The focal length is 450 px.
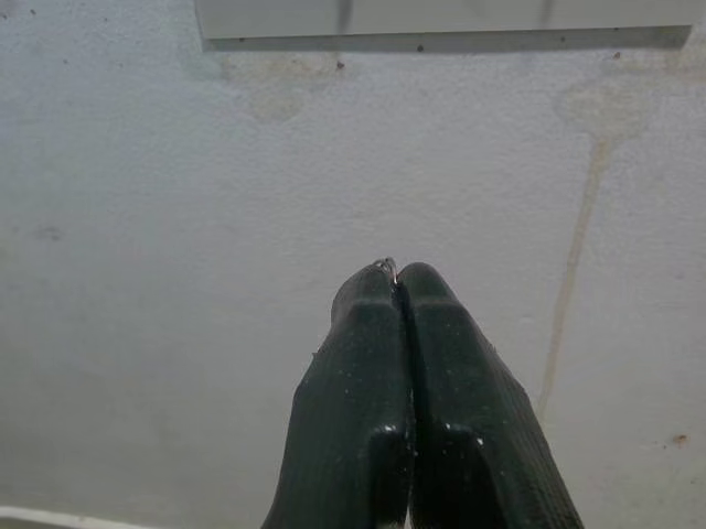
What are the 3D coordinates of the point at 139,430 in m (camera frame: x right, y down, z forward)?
(-0.287, 0.229, 0.601)

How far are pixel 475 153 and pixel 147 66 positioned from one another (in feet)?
0.81

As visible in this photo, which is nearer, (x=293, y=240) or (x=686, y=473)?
(x=293, y=240)

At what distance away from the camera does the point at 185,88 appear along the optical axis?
1.079 ft

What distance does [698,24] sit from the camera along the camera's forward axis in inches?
9.93

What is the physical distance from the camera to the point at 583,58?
0.27m

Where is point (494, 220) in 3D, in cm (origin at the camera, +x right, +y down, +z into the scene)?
(11.0, -3.1, 34.3)

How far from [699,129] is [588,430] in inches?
12.11

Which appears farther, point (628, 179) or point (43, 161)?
point (43, 161)

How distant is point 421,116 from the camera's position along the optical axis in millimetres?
309

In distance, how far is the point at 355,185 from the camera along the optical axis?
348 millimetres

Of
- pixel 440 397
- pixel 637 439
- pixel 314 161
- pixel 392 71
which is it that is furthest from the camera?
pixel 637 439

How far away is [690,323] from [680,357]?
39 mm

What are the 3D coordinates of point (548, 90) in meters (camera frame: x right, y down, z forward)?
(0.127, -0.110, 0.286)

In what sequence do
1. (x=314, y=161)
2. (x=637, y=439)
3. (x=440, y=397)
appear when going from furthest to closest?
1. (x=637, y=439)
2. (x=314, y=161)
3. (x=440, y=397)

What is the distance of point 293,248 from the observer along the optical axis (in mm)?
392

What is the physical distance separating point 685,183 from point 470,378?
0.33 m

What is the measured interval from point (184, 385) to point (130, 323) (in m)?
0.10

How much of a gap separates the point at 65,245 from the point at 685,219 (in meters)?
0.54

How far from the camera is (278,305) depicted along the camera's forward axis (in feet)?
1.42

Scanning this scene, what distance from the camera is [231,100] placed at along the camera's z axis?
0.33m

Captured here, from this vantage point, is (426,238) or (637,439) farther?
(637,439)

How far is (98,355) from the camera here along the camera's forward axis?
52.5cm
